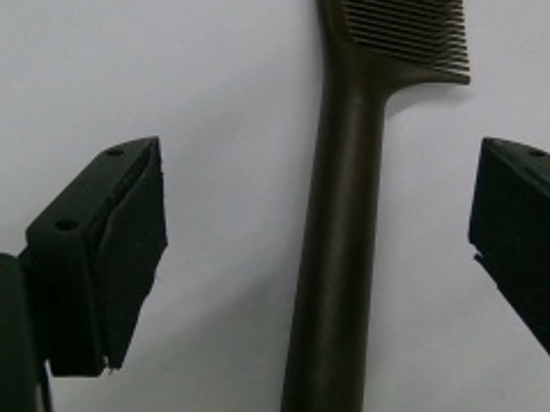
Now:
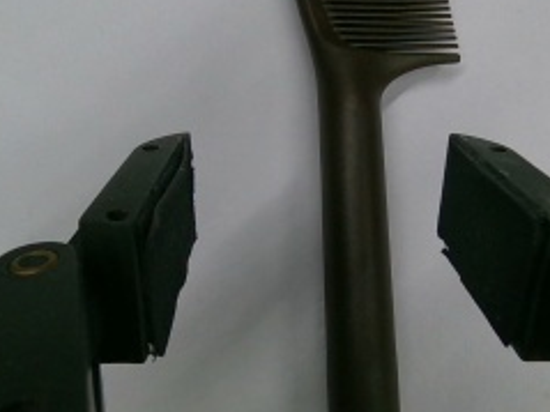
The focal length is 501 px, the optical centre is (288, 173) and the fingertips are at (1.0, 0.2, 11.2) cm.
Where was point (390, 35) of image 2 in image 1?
[403, 45]
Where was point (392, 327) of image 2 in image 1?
[365, 334]
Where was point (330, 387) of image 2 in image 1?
[285, 394]
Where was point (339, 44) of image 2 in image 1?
[352, 42]
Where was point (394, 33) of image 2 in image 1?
[408, 43]
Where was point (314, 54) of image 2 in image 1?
[325, 51]
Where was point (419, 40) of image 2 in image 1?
[432, 55]
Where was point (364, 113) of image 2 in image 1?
[368, 111]
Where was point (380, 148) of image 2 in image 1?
[380, 148]
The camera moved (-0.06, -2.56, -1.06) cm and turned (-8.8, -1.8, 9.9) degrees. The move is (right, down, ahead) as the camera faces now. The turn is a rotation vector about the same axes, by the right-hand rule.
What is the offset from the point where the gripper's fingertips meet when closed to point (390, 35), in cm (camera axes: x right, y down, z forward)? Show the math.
In image 1: (403, 45)
Lens distortion: small
With the camera's turn undone = (403, 45) rotated by (8.8, 1.8, -9.9) degrees = (394, -63)
Shift in y = -63 − 35 = -98 px
Pixels from centre = -63 − 173 = -236 px
Depth = (focal length × move down − pixels from centre × move ahead) / shift = (501 × (-2.56) − (-236) × (-1.06)) / (-98) = (-1282.56 − 250.16) / (-98) = -1532.72 / (-98) = 15.6 cm
Right of the camera = (x − centre x) × depth / focal length = (390 − 288) × 15.6 / 501 = 3.2 cm
Down from the camera = (y − centre y) × depth / focal length = (35 − 173) × 15.6 / 501 = -4.3 cm
Offset = (right, down, depth) − fingertips = (3.2, -4.3, 15.6) − (1.0, 0.2, 11.2) = (2.2, -4.5, 4.4) cm
Would the fingertips close on that exact spot? no
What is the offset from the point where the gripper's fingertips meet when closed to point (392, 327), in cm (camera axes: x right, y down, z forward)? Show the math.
In image 1: (365, 334)
Lens distortion: small
With the camera's turn undone = (365, 334) rotated by (8.8, 1.8, -9.9) degrees = (398, 237)
Shift in y = 237 − 327 = -90 px
Pixels from centre = 237 − 173 = 64 px
Depth = (focal length × move down − pixels from centre × move ahead) / shift = (501 × (-2.56) − 64 × (-1.06)) / (-90) = (-1282.56 − (-67.84)) / (-90) = -1214.72 / (-90) = 13.5 cm
Right of the camera = (x − centre x) × depth / focal length = (392 − 288) × 13.5 / 501 = 2.8 cm
Down from the camera = (y − centre y) × depth / focal length = (327 − 173) × 13.5 / 501 = 4.1 cm
Offset = (right, down, depth) − fingertips = (2.8, 4.1, 13.5) − (1.0, 0.2, 11.2) = (1.8, 3.9, 2.3) cm
Would the fingertips close on that exact spot? no
